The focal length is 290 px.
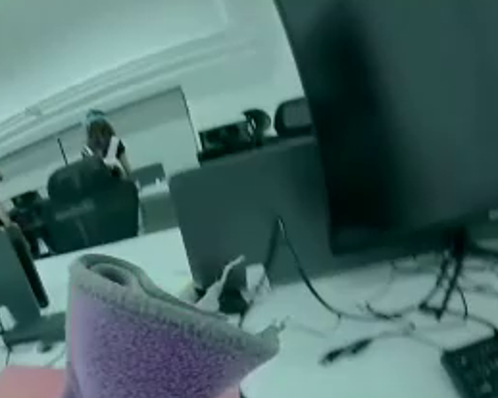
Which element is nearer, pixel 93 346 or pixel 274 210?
pixel 93 346

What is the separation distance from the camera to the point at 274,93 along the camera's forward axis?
344.9 cm

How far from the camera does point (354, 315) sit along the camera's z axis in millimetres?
447

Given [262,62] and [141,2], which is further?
[262,62]

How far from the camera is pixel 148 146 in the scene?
3.53 m

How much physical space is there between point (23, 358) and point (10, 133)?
3.72 metres

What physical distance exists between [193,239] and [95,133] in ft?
7.17

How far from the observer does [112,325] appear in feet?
0.21

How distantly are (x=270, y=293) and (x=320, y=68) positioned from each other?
0.37 m

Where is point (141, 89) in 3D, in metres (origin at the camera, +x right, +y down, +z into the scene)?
(-1.155, -1.321, 3.245)

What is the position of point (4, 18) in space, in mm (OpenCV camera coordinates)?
(-2395, -2227, 2328)

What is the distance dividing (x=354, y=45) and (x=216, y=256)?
0.39 metres

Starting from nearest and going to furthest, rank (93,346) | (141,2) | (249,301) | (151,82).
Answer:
(93,346) < (249,301) < (141,2) < (151,82)

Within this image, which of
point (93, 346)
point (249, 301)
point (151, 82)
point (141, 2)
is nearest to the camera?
point (93, 346)

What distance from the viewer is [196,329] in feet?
0.23

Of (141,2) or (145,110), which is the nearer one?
(141,2)

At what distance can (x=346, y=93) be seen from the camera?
404mm

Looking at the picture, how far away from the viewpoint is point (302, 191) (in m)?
0.52

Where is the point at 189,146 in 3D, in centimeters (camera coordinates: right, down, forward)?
(-69.3, -64.5, 358.5)

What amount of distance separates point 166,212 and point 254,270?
106.66 inches

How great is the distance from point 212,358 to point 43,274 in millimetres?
1140

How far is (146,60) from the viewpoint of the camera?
2766mm

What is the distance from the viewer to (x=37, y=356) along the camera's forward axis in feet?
1.30
